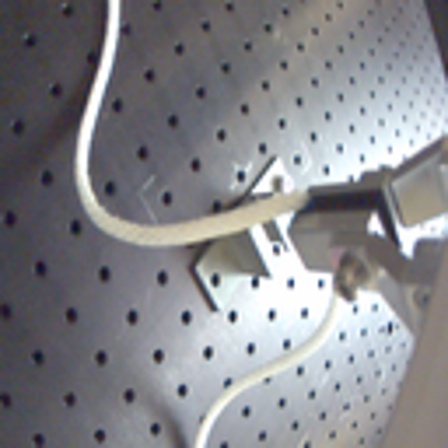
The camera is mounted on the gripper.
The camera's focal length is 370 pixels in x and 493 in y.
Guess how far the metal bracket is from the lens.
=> It's about 8.4 inches away.
